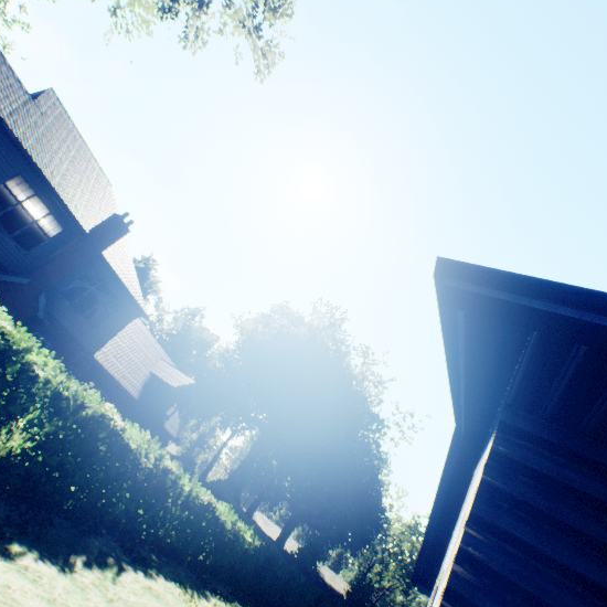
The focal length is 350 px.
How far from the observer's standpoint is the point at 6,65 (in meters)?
13.7

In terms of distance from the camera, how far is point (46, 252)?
597 inches

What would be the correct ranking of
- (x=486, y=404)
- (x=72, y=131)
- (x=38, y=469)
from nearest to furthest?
1. (x=486, y=404)
2. (x=38, y=469)
3. (x=72, y=131)

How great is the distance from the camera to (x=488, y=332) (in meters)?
2.77

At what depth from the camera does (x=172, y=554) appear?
1321 centimetres

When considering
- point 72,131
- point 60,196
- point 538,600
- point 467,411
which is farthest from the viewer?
point 72,131

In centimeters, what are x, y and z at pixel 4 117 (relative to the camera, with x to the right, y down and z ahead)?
(-1128, -702, 1248)

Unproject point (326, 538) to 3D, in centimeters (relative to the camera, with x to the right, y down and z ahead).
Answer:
(361, 3958, 6169)

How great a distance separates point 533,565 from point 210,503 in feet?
47.2

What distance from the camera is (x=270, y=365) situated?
52.3 meters

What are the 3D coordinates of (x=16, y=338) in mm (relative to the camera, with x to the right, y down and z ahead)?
(-5588, 667, 6593)

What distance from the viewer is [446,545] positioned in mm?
9690

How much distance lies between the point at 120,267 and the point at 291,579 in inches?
792

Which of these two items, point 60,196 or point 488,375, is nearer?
point 488,375

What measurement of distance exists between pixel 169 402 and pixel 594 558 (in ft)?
83.5

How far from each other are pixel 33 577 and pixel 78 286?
21023 mm

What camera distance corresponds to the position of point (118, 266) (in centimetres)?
1836

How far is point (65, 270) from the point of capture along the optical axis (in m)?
15.5

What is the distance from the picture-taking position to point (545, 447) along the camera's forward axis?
8.77 feet

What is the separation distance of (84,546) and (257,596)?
16.4m

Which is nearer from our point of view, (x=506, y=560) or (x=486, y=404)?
(x=506, y=560)

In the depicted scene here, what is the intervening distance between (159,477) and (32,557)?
17.9 ft
